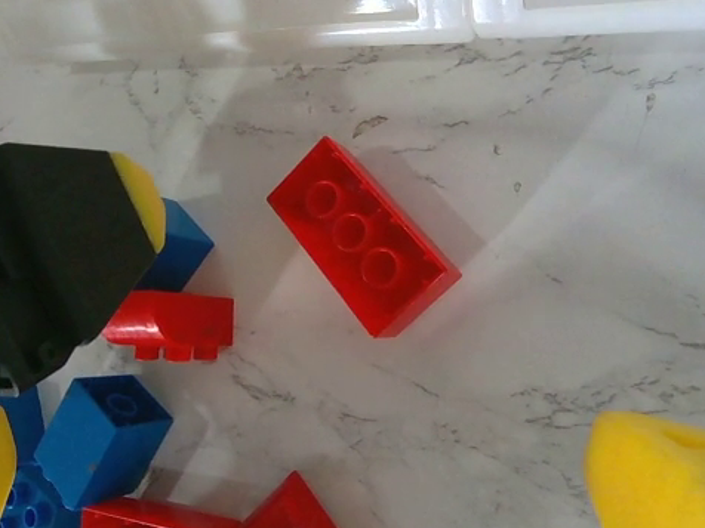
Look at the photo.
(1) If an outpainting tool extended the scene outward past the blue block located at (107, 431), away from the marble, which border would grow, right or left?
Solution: Left
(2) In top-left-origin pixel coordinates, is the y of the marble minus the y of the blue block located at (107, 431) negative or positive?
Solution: Negative
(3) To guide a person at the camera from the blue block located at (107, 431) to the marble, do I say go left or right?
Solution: Right
